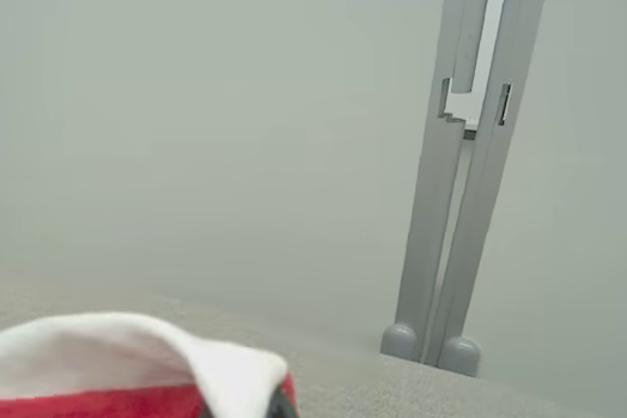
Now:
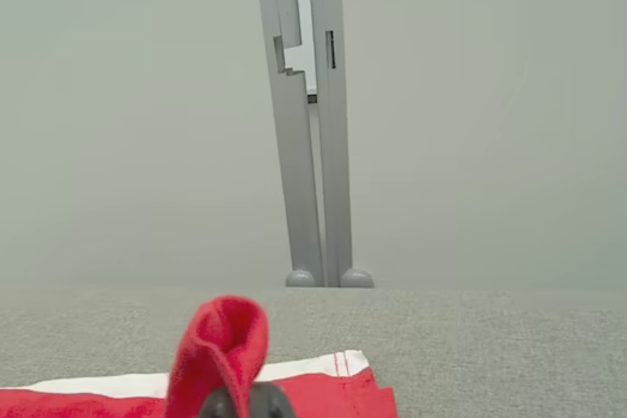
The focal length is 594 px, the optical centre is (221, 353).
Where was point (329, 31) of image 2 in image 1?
[506, 85]
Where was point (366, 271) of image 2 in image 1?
[475, 343]
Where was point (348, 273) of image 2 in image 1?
[454, 341]
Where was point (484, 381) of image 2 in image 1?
out of view
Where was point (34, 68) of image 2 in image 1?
[173, 54]
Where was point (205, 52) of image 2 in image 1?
[361, 76]
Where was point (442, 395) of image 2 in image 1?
out of view
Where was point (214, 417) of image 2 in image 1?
on the gripper
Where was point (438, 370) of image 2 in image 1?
out of view
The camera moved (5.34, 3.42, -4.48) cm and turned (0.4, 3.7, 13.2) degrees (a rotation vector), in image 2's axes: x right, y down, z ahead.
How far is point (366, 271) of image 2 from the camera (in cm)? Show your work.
Match in image 1: (475, 343)
Lens distortion: small
Corrected for the turn = (475, 343) rotated by (-0.4, -3.7, -13.2) degrees = (423, 295)
Shift in x = 423 − 366 = 57 px
Pixels from centre = 423 − 221 = 202 px
Depth = (focal length × move right − pixels from centre × move ahead) / shift = (594 × 5.34 − 202 × (-4.48)) / 57 = (3171.96 − (-904.96)) / 57 = 4076.92 / 57 = 71.5 cm
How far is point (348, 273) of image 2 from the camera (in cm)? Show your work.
Match in image 1: (454, 341)
Lens distortion: small
Corrected for the turn = (454, 341) rotated by (-0.4, -3.7, -13.2) degrees = (403, 298)
Shift in x = 403 − 348 = 55 px
Pixels from centre = 403 − 221 = 182 px
Depth = (focal length × move right − pixels from centre × move ahead) / shift = (594 × 5.34 − 182 × (-4.48)) / 55 = (3171.96 − (-815.36)) / 55 = 3987.32 / 55 = 72.5 cm
